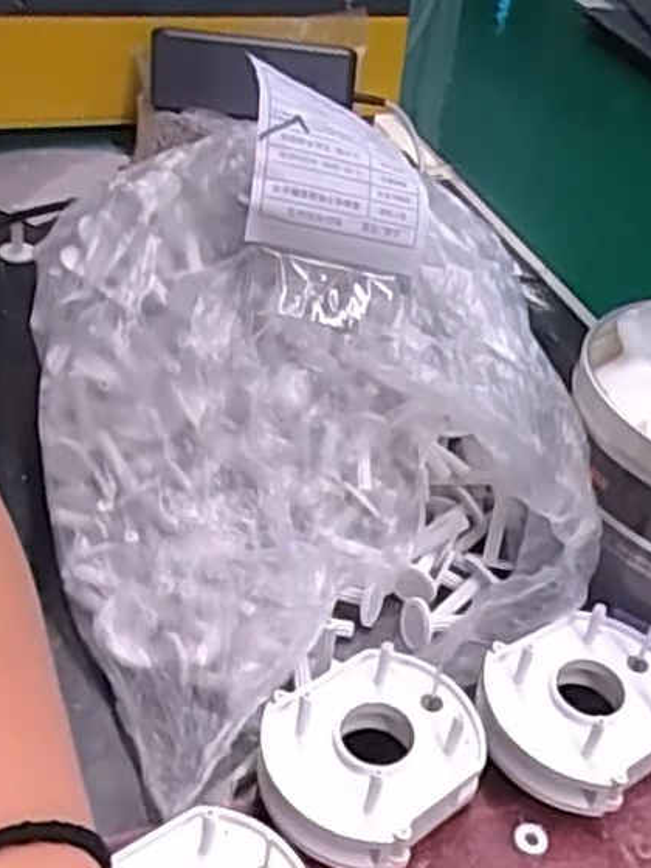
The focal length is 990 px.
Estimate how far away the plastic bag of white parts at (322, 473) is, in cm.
40.1
